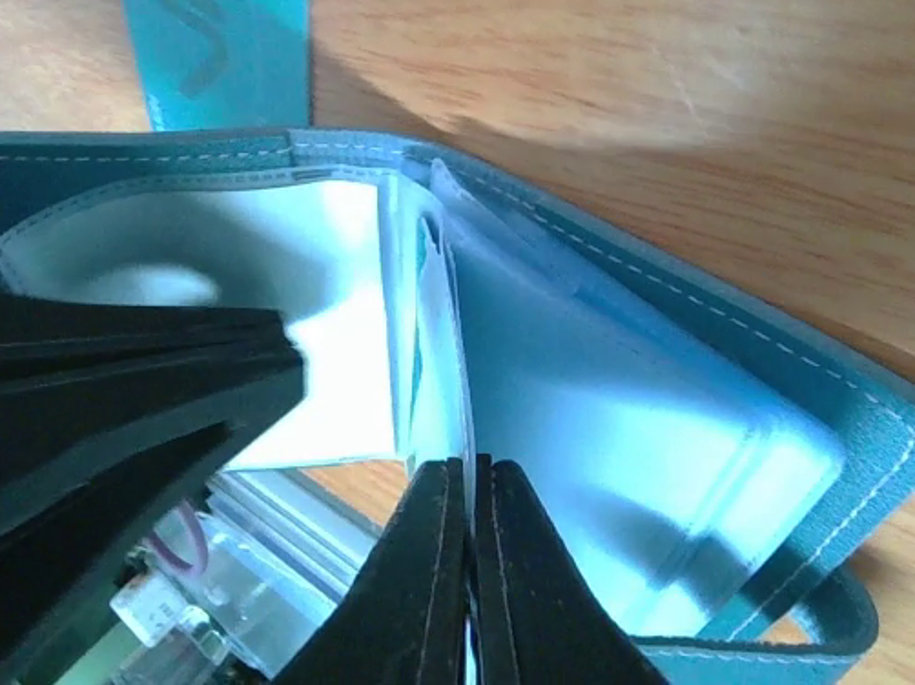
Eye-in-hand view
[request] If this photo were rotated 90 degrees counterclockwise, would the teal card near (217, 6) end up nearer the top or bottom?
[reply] bottom
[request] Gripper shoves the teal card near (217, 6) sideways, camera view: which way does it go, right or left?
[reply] left
